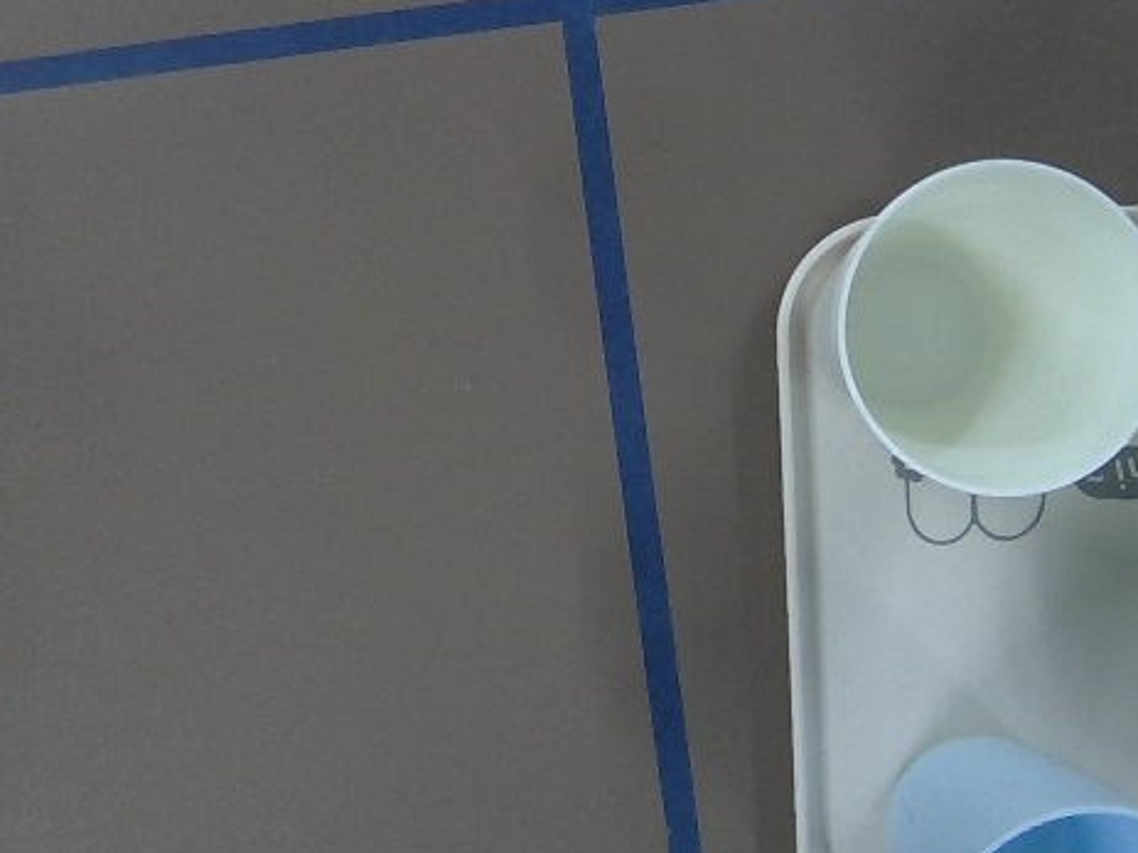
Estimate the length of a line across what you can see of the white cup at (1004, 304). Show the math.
Real size ≈ 8.0 cm
Edges: (1004, 161), (1004, 495)
Size in the image = 495 − 161 = 334 px
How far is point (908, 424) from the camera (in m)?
0.34
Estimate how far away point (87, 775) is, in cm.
35.0
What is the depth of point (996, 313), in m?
0.34
